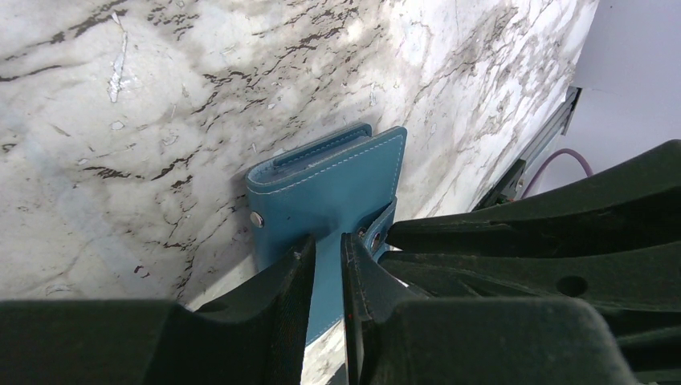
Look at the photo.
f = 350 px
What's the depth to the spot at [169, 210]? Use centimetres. ~11.0 centimetres
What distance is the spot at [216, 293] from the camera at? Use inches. ~5.5 inches
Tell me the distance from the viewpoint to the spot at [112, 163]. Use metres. ~0.091 metres
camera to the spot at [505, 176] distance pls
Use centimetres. ~45.1 centimetres
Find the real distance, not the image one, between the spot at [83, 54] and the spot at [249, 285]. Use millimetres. ~66 millimetres
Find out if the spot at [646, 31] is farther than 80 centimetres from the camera No
